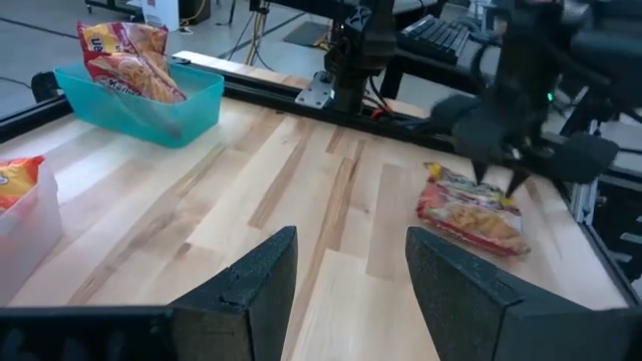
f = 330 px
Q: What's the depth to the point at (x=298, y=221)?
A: roughly 0.353 m
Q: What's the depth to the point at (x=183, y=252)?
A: roughly 0.297 m
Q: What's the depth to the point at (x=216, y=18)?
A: roughly 4.231 m
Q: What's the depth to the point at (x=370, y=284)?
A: roughly 0.302 m
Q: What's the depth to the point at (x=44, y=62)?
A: roughly 2.412 m
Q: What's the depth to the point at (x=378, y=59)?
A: roughly 0.491 m
